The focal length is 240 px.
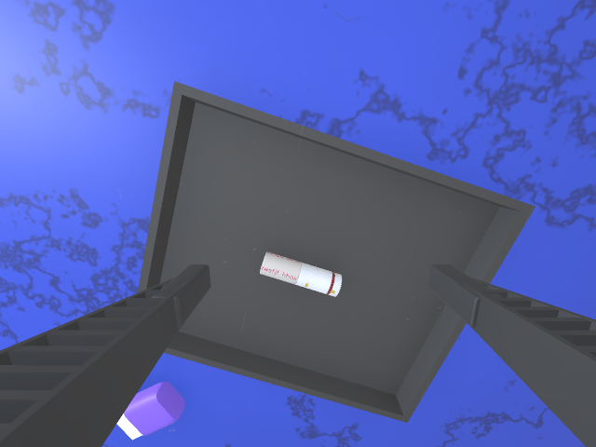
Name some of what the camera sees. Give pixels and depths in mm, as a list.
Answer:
- plug (152, 410): 174 mm
- battery (301, 274): 144 mm
- tray (326, 224): 150 mm

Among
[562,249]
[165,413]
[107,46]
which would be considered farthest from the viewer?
[165,413]

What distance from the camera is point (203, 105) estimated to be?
13.5 centimetres

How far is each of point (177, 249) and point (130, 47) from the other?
0.384ft

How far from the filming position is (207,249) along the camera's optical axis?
0.514ft

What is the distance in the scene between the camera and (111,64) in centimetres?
13.4

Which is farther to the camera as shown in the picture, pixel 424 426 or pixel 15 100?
pixel 424 426

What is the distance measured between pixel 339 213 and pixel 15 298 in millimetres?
240

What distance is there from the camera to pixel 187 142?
5.52 inches

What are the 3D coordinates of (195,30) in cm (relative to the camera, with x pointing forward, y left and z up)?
(12.9, 5.5, 10.4)

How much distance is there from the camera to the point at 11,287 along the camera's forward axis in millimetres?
172

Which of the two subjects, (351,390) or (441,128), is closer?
(441,128)

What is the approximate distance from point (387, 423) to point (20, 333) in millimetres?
294

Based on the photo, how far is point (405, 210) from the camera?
14.6 centimetres

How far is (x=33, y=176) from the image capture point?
5.95 inches

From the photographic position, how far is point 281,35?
5.04 inches

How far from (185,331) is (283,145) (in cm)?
14.7

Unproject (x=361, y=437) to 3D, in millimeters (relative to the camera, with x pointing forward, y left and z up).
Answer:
(197, -53, -176)
